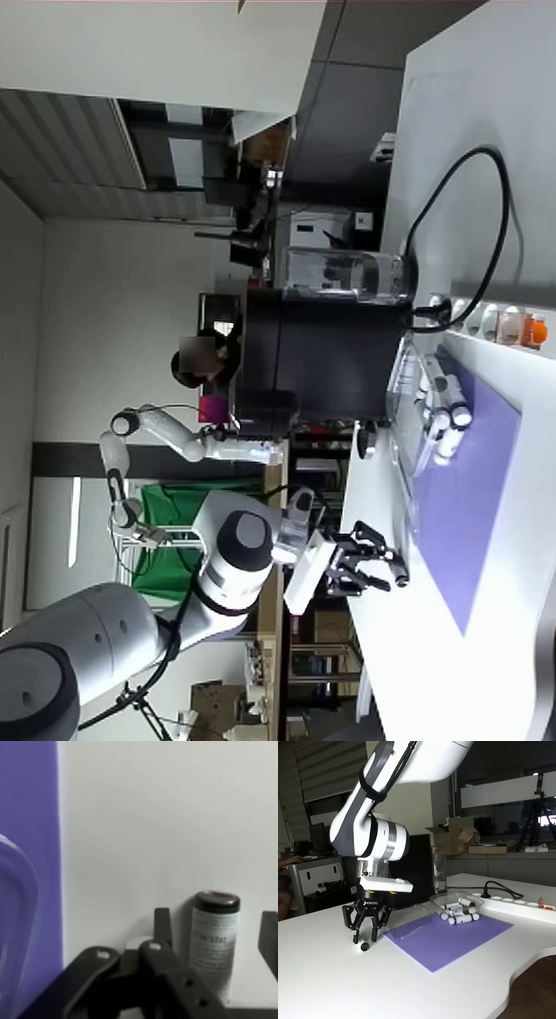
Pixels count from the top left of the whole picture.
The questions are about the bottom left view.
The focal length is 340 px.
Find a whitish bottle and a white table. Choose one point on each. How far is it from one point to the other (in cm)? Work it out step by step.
Whitish bottle: at (214, 940), depth ≈ 17.0 cm
White table: at (274, 816), depth ≈ 19.0 cm
Gap in the image plane ≈ 7.6 cm
Depth gap = 19.0 - 17.0 = 2.0 cm
Straight-line distance = sqrt(gap in the image plane^2 + depth gap^2) = sqrt(7.6^2 + 2.0^2) = 7.9 cm
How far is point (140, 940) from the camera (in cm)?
17.1
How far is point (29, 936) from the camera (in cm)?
16.4
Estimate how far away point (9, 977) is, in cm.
16.6
